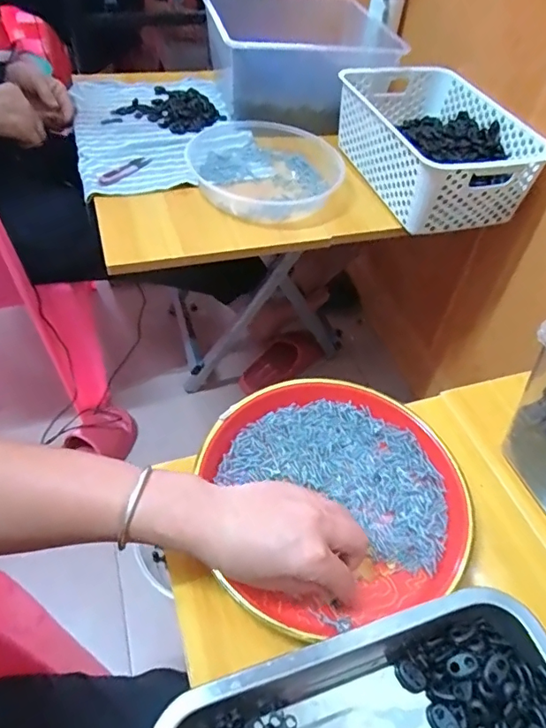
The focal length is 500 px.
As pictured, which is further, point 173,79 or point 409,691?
point 173,79

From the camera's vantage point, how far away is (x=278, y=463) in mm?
440

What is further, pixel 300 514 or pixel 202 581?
pixel 202 581

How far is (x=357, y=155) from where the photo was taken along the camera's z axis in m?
0.869

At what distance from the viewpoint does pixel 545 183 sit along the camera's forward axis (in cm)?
79.3

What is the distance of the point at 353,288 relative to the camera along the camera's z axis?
4.186 ft

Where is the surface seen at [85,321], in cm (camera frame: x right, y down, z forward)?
(-36.3, -8.3, 97.1)

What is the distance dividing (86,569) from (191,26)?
2.230 m

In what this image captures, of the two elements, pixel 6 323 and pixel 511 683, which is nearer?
pixel 511 683

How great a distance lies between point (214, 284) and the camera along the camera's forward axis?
103.7 centimetres

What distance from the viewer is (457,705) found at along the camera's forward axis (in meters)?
0.330

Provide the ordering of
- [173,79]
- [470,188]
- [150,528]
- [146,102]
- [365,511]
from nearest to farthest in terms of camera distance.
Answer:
1. [150,528]
2. [365,511]
3. [470,188]
4. [146,102]
5. [173,79]

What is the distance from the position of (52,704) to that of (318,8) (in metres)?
1.464

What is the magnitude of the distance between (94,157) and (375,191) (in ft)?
1.525

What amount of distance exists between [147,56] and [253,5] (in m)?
1.281

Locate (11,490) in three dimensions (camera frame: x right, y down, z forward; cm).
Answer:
(-16.5, 8.0, 31.6)

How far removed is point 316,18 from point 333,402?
1199 mm

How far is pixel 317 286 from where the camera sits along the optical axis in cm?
127.6

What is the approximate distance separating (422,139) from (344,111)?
5.94 inches

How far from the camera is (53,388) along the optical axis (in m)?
1.316

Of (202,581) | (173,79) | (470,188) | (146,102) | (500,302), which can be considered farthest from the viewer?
(173,79)

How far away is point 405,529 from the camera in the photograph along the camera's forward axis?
0.410 m

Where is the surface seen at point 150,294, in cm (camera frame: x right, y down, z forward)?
(-30.8, -17.5, 126.4)
